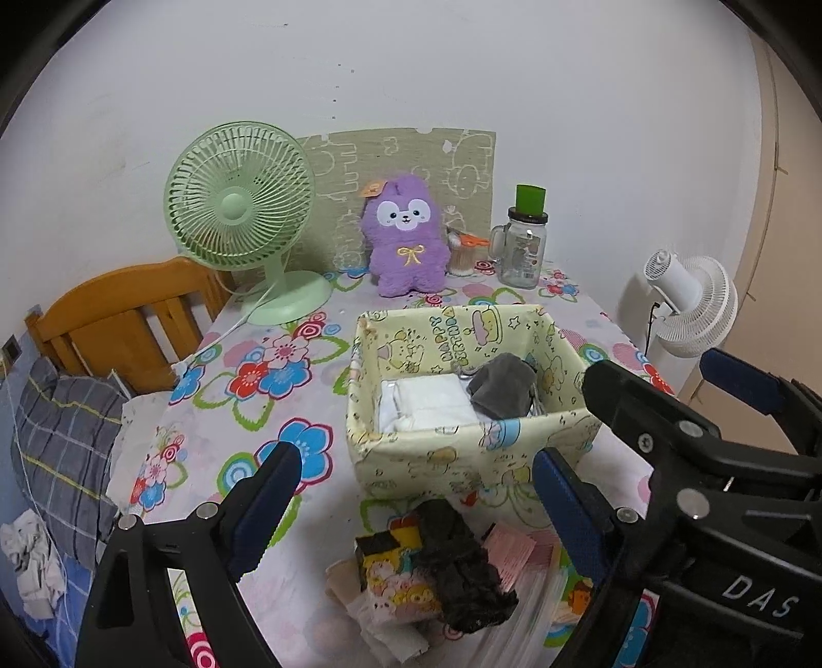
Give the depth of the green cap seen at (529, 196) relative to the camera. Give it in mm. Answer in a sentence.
Seen from the camera, the green cap seen at (529, 196) lies at a depth of 448 mm.
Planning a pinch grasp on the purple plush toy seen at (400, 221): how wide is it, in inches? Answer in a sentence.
Width-wise, the purple plush toy seen at (400, 221) comes in at 4.6 in.
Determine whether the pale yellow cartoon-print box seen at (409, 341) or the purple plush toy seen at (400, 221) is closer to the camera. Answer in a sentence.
For the pale yellow cartoon-print box seen at (409, 341) versus the purple plush toy seen at (400, 221), closer to the camera is the pale yellow cartoon-print box.
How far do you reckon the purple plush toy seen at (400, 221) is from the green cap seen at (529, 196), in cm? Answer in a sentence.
The purple plush toy seen at (400, 221) and the green cap seen at (529, 196) sit about 22.0 cm from each other.
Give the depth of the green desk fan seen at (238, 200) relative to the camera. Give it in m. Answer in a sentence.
The estimated depth of the green desk fan seen at (238, 200) from the camera is 0.305 m.
